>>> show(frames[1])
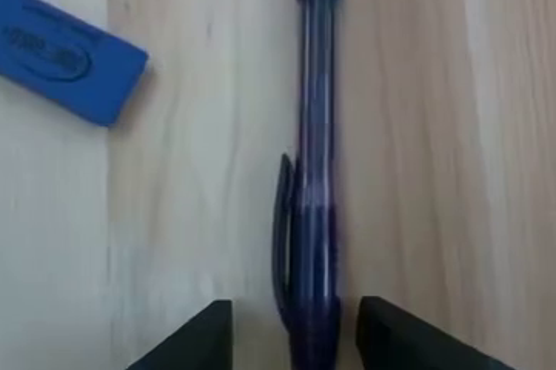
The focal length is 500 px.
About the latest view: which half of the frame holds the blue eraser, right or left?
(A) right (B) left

B

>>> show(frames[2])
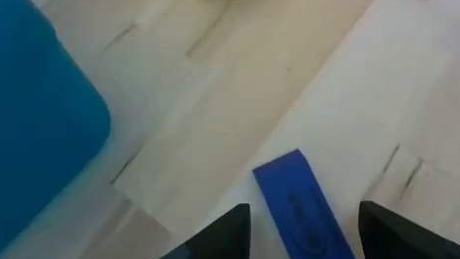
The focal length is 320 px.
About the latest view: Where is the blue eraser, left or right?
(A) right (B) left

A

